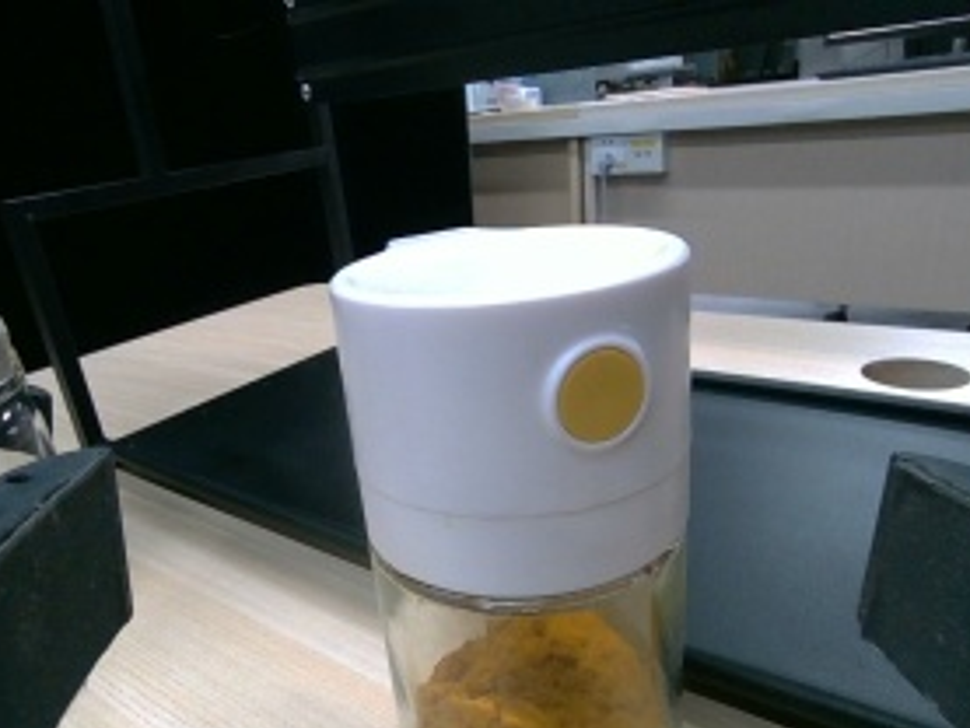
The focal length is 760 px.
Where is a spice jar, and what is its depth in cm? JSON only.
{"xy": [509, 327], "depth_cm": 11.2}
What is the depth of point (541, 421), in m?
0.12
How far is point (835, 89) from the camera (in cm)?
141.3
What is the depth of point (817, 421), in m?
0.36
